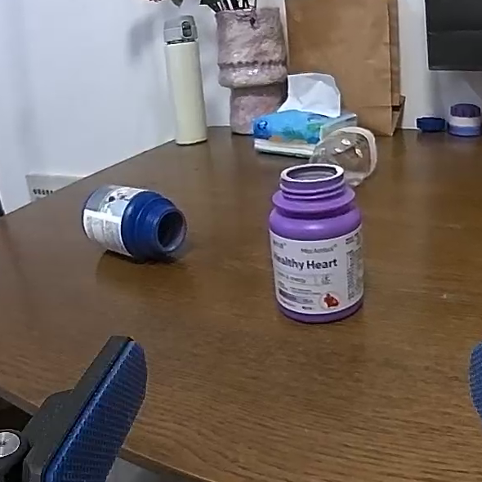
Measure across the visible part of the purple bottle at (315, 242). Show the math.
Real size ≈ 5.9 cm
Endpoints: (270, 244), (361, 241)
Size in the image = sqrt((361 - 270)^2 + (244 - 241)^2) = 91 px
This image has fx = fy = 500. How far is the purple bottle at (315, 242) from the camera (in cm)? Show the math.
Depth = focal length * real size / size in the image = 500 * 5.9 / 91 = 32.4 cm
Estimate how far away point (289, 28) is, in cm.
89.9
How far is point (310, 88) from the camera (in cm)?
76.7
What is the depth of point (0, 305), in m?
0.372
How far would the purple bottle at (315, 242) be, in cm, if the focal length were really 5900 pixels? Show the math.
Depth = focal length * real size / size in the image = 5900 * 5.9 / 91 = 382.5 cm
